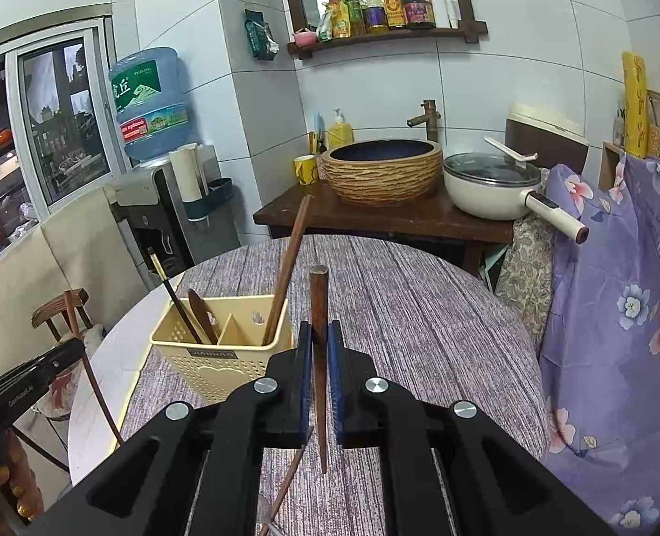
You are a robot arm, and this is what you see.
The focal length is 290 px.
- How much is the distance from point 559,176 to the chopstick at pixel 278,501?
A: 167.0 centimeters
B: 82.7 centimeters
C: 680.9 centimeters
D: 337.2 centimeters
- B
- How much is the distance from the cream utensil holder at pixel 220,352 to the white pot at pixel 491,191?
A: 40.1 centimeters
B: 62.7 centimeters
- B
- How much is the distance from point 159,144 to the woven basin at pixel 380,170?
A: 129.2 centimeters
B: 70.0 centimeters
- B
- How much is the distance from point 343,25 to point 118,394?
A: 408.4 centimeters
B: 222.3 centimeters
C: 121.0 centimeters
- C
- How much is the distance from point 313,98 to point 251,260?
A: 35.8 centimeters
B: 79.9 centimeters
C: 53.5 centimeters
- B
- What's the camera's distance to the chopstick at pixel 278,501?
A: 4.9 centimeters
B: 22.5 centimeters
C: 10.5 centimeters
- B
